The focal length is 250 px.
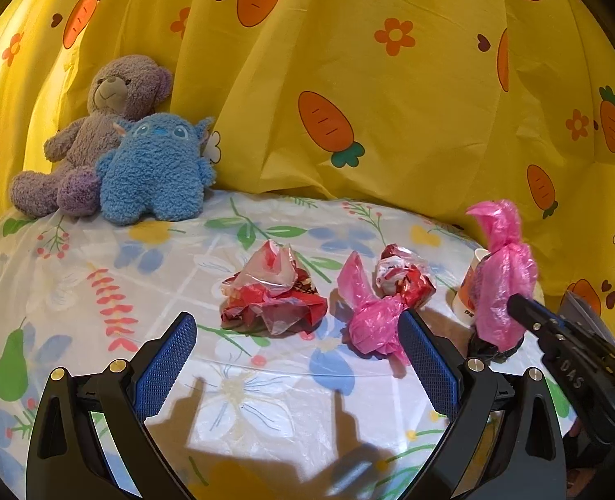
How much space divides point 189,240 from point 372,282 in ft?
0.77

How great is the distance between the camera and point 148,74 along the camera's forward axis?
31.1cm

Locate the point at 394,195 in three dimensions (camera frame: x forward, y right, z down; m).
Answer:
(0.453, 0.168, -0.104)

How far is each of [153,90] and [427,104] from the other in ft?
1.64

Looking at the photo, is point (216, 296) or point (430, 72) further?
point (430, 72)

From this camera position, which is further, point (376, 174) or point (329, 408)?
point (376, 174)

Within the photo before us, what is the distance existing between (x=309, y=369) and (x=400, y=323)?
10.5 centimetres

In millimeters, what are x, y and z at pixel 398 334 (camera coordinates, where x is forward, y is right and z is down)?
(111, 44, 41)

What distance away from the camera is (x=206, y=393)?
14.7 cm

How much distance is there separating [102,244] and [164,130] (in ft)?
0.64

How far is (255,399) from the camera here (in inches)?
6.02

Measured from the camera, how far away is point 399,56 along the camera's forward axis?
31.5 centimetres

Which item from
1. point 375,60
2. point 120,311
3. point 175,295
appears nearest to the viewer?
point 120,311

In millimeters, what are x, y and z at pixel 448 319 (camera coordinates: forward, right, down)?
(263, 172, 84)

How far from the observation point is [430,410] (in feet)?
0.52

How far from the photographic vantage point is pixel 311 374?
0.597ft

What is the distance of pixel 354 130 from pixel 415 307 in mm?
331

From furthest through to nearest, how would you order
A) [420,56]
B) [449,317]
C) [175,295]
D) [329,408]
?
[420,56]
[449,317]
[175,295]
[329,408]

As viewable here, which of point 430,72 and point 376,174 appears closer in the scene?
point 430,72

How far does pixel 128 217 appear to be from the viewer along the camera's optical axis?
27.9 cm

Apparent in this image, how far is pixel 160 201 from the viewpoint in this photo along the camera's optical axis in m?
0.30

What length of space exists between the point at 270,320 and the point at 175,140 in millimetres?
304

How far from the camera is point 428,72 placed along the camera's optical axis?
29.8 cm
